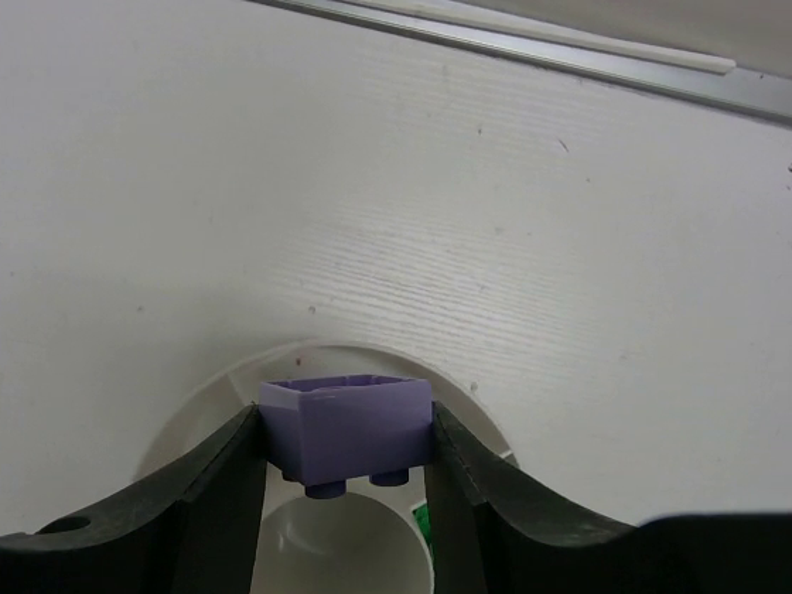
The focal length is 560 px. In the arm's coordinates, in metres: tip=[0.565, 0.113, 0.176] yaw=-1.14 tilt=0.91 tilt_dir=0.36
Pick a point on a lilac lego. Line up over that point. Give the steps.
Lilac lego: pixel (340, 430)
Where the gripper would land: (346, 415)
Error right in the picture ≈ -0.003 m
Error up in the picture ≈ -0.001 m
Picture right, in the arm's axes = (cos(yaw), sin(yaw)) = (cos(-1.14), sin(-1.14)) = (0.418, -0.909)
Picture up, in the arm's axes = (-sin(yaw), cos(yaw)) = (0.909, 0.418)
Move = error right × picture right + error up × picture up = -0.003 × (0.418, -0.909) + (-0.001) × (0.909, 0.418) = (-0.002, 0.002) m
New position = tip + move = (0.565, 0.113) + (-0.002, 0.002) = (0.563, 0.115) m
Length of the move = √((-0.002)² + 0.002²) = 0.003 m
Lined up to begin with (within 0.02 m)? 0.003 < 0.02, so yes
